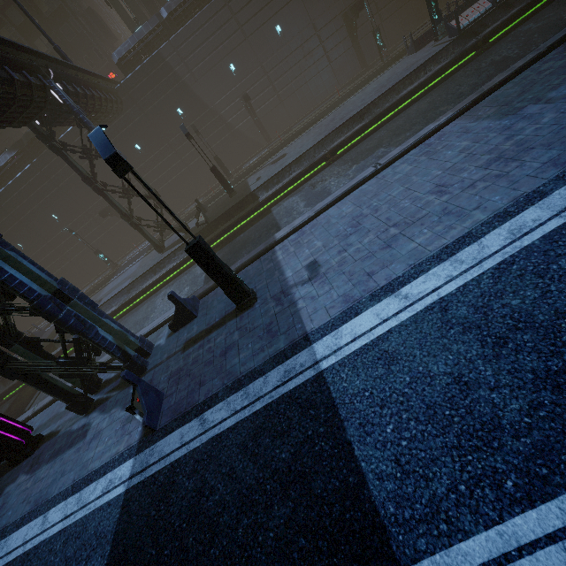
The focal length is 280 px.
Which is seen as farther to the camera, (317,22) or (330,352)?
(317,22)

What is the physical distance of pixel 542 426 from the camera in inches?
123

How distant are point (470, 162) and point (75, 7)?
46.9 metres

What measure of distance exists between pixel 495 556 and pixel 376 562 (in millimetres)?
1184

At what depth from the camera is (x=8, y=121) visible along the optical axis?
14.5 meters

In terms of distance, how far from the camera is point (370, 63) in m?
29.1

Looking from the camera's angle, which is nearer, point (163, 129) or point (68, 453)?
point (68, 453)

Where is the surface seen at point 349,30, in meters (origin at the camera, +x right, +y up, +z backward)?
(6.38, 24.12, -27.03)

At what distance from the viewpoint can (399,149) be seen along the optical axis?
11.3m

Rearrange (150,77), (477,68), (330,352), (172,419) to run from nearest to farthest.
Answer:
(330,352), (172,419), (477,68), (150,77)

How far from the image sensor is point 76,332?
26.5ft

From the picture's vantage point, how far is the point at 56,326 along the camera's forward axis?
26.3 feet

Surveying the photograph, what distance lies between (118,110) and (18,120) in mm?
13348

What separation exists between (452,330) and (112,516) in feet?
24.5

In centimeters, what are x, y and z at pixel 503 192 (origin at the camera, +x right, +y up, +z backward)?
(462, 190, -593)

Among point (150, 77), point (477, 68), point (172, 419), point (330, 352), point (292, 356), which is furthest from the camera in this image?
point (150, 77)

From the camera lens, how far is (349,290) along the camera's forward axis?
21.4ft

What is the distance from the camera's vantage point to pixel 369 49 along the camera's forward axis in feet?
94.3

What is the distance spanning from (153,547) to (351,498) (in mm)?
3671

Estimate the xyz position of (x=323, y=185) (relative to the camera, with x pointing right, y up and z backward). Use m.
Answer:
(2.19, 5.33, -15.43)

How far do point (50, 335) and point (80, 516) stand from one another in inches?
918

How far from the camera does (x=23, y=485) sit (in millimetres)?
8742
